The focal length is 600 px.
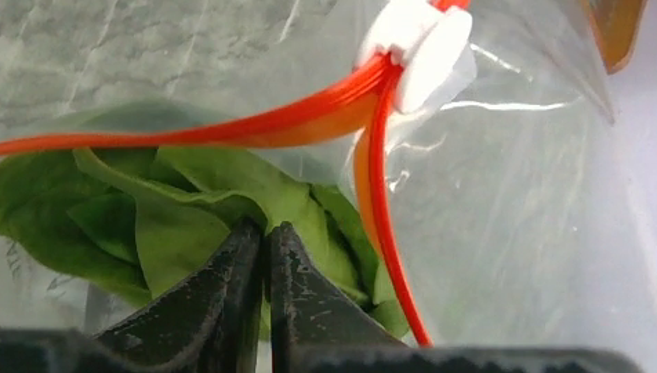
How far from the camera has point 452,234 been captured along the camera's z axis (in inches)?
15.84

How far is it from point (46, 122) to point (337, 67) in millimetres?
146

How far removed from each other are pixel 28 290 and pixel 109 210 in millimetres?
48

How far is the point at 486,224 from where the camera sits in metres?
0.438

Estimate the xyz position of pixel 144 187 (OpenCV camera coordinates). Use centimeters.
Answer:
(-4.9, 0.0, 15.6)

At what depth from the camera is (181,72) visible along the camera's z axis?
0.735ft

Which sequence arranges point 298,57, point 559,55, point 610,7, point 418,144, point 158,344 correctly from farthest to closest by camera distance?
1. point 610,7
2. point 559,55
3. point 418,144
4. point 298,57
5. point 158,344

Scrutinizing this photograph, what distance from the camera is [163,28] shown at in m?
0.216

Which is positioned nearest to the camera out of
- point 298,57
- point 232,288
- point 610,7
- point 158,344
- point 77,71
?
point 158,344

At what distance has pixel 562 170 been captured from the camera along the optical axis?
526 mm

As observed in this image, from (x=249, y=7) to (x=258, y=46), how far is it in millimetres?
17

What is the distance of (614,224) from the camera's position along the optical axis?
593 mm

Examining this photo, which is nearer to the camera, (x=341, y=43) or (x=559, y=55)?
(x=341, y=43)

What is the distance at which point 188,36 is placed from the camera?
225 millimetres

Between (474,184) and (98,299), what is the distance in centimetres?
28.3

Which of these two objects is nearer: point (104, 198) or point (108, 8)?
point (104, 198)

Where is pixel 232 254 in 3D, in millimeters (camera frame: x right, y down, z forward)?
(-19, 13, 116)

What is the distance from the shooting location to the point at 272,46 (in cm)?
25.7

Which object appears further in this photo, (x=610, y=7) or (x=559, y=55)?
(x=610, y=7)

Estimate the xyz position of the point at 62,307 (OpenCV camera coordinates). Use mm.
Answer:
(-89, 40, 194)

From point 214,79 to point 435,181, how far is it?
185 millimetres

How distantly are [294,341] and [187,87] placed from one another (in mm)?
169

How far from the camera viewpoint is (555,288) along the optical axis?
0.551m
